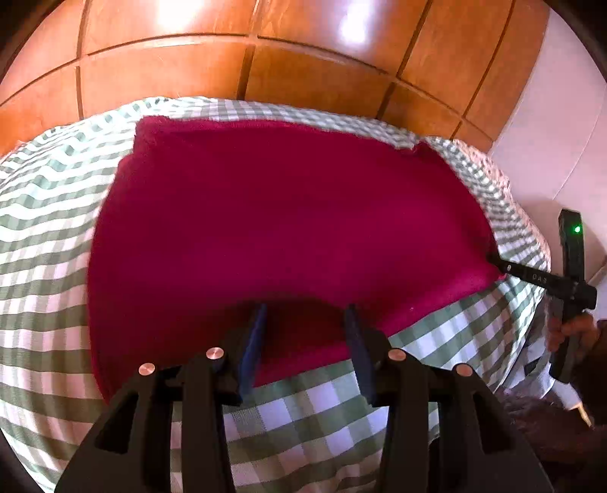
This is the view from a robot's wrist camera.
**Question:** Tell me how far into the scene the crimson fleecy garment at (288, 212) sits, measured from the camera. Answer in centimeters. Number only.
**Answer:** 17

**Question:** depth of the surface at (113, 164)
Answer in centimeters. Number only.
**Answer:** 18

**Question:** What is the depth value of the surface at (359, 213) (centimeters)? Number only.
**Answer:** 19

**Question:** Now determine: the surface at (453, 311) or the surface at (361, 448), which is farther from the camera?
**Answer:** surface at (453, 311)

